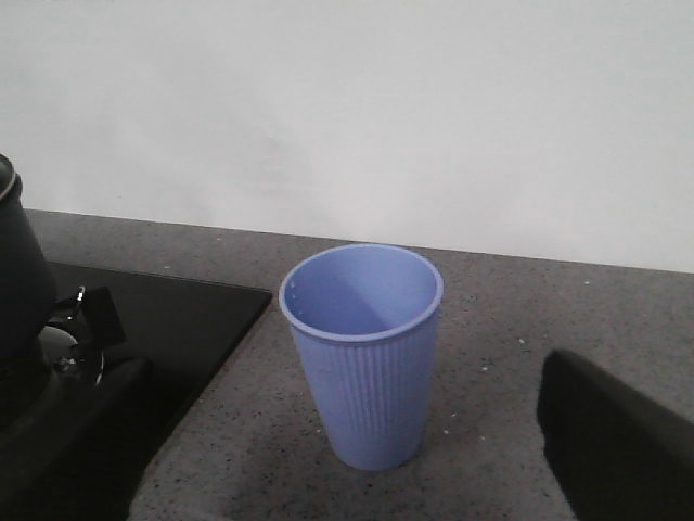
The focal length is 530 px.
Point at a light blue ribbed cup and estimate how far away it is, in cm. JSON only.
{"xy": [360, 303], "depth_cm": 31.0}
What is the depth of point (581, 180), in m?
0.428
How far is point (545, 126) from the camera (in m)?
0.415
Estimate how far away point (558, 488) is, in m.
0.281
